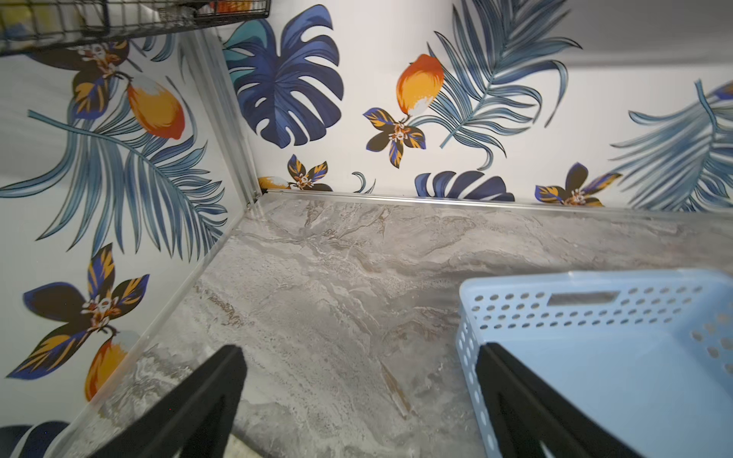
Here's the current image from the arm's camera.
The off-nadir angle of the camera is 49°.
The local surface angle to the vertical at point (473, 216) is 90°.
